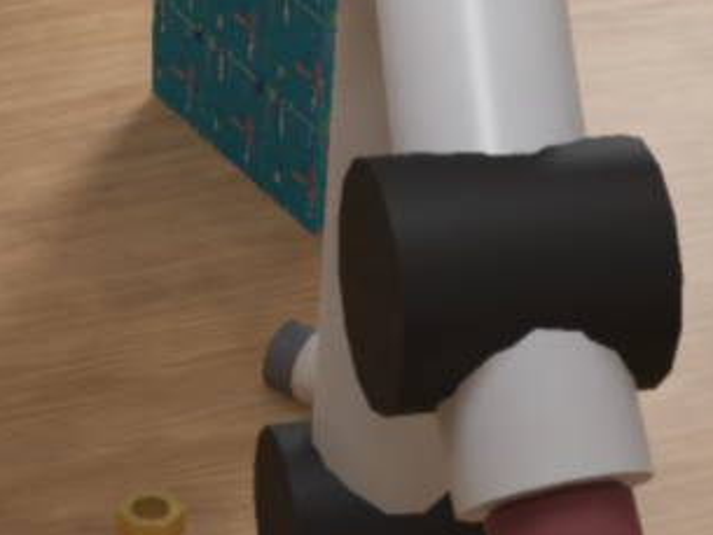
Operator: Work out how far the nut at (150,519) is from the camera's viewpoint.
Options: 138 cm | 64 cm
Robot: 138 cm
Operator: Can you tell me which is farther away, the spot at (302,381) or the spot at (321,335)?
Options: the spot at (321,335) | the spot at (302,381)
Robot: the spot at (302,381)
Operator: How far are the nut at (150,519) and the spot at (295,148) from each other?
Options: 49 cm | 26 cm
Robot: 26 cm
